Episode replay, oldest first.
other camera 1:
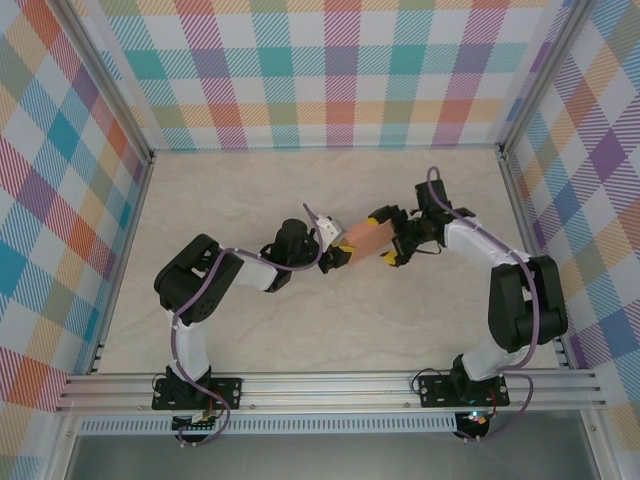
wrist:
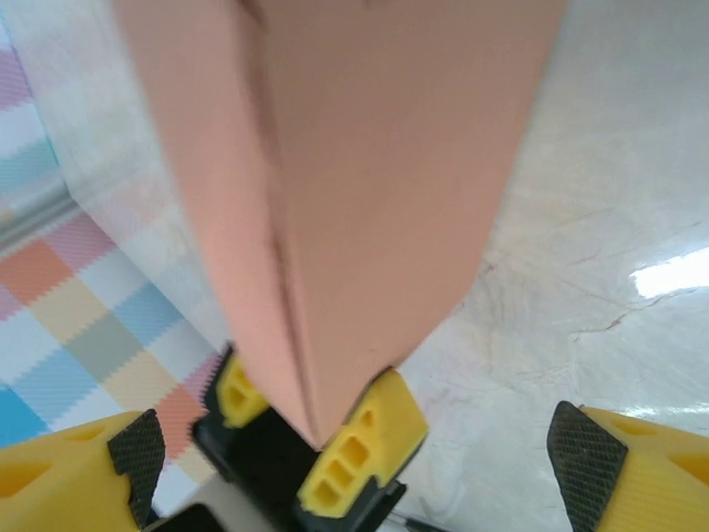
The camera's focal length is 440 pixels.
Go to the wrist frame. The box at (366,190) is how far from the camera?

8.3 cm

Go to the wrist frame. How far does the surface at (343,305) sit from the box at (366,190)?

3.2 cm

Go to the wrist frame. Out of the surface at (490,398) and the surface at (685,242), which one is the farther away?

The surface at (490,398)

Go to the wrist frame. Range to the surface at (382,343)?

14.7 cm

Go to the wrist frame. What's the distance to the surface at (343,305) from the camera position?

10.4 cm

